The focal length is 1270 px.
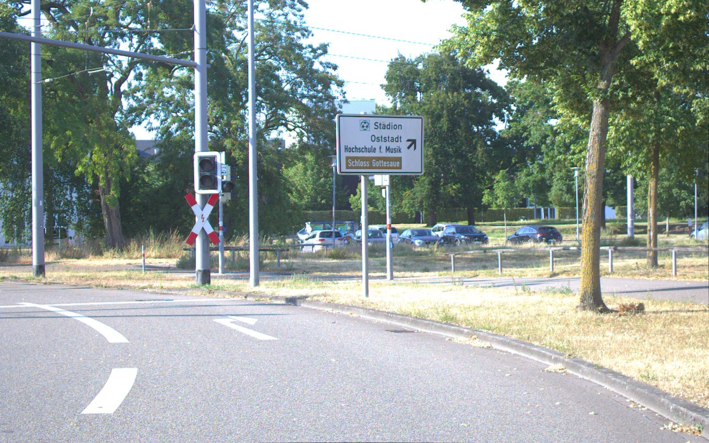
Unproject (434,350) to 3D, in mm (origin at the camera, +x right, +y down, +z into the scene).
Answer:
(979, 1583, 15085)

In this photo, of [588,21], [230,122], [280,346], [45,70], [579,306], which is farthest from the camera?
[230,122]

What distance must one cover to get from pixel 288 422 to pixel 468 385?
8.60 feet

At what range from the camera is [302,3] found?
191ft

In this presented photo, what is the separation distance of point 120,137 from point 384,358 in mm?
35548

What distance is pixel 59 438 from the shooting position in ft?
29.0

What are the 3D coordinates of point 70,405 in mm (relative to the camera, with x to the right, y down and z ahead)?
(-2310, 1536, 10390)

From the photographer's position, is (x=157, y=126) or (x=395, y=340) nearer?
(x=395, y=340)

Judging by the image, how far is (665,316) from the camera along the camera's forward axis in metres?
18.1

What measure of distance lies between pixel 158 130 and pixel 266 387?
46660 mm

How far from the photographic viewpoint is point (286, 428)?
9130 millimetres

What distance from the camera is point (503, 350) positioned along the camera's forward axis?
1508 centimetres

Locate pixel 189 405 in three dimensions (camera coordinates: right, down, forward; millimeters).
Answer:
(-1344, 1546, 10458)

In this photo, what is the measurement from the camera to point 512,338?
15.4 meters

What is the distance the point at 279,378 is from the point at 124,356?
113 inches

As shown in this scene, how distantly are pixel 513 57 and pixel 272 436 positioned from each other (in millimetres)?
12636

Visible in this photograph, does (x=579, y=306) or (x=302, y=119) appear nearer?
(x=579, y=306)

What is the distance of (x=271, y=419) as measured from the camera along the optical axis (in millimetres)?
9629

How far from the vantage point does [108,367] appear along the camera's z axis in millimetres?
13150

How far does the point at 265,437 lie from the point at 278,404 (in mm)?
1501

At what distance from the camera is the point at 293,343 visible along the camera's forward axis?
52.1 feet

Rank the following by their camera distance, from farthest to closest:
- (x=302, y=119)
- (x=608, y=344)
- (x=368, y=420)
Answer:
1. (x=302, y=119)
2. (x=608, y=344)
3. (x=368, y=420)

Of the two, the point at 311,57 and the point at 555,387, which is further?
the point at 311,57
